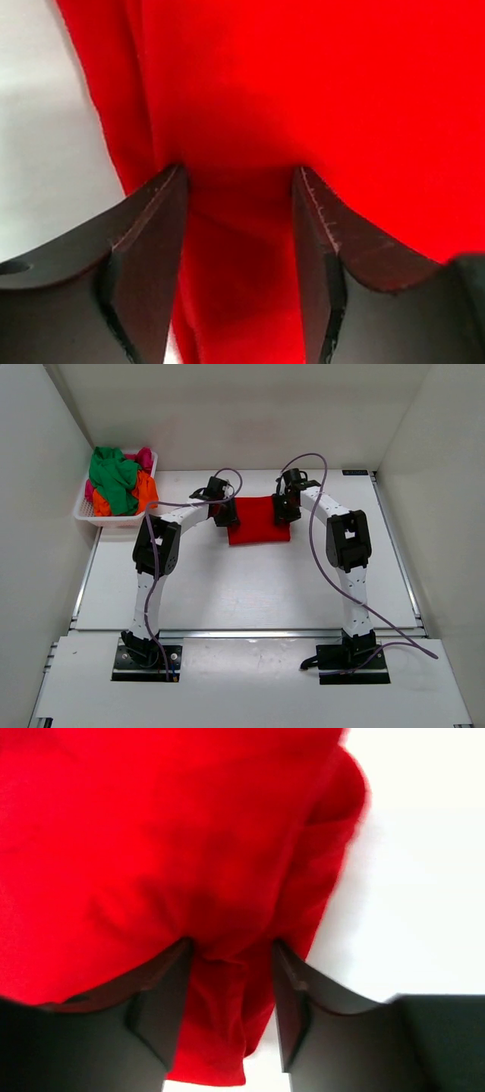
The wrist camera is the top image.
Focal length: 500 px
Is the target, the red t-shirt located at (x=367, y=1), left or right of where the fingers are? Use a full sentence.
For alignment with the red t-shirt located at (x=367, y=1), the direction of travel is right.
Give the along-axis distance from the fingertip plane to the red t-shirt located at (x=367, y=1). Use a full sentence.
Along where the gripper points, the separation between its tips and the red t-shirt located at (x=367, y=1) is 4.0 cm.
